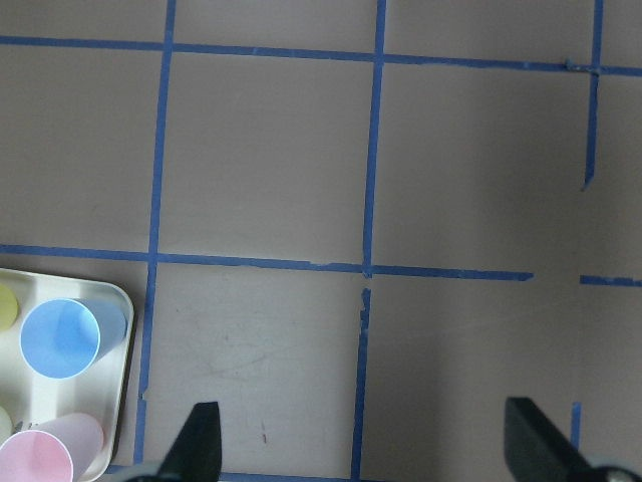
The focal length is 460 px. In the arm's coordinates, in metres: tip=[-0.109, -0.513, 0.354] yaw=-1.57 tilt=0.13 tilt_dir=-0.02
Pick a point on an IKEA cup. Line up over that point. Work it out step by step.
IKEA cup: pixel (67, 333)
Going straight down, the gripper lands at: (334, 302)
Gap right in the image ≈ -0.283 m
Gap up in the image ≈ -0.027 m
Image right, in the arm's axes = (cos(yaw), sin(yaw)) = (cos(-1.57), sin(-1.57)) = (0.001, -1.000)
Image up, in the arm's axes = (-sin(yaw), cos(yaw)) = (1.000, 0.001)
Move = gap right · image right + gap up · image up = -0.283 · (0.001, -1.000) + (-0.027) · (1.000, 0.001) = (-0.027, 0.283) m
New position = tip + move = (-0.109, -0.513) + (-0.027, 0.283) = (-0.136, -0.230) m
Distance to move = √((-0.027)² + 0.283²) = 0.284 m
Lined up already (within 0.02 m)? 0.284 ≥ 0.02, so no
